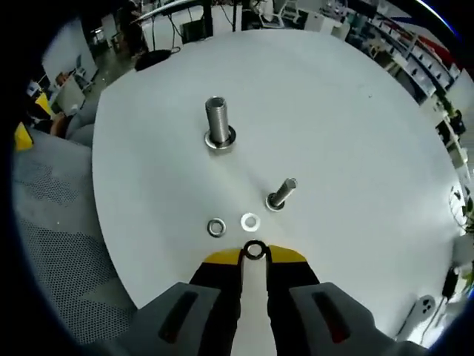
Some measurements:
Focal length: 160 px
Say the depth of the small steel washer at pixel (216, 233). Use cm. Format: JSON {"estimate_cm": 15}
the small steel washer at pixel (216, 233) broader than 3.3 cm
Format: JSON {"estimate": false}
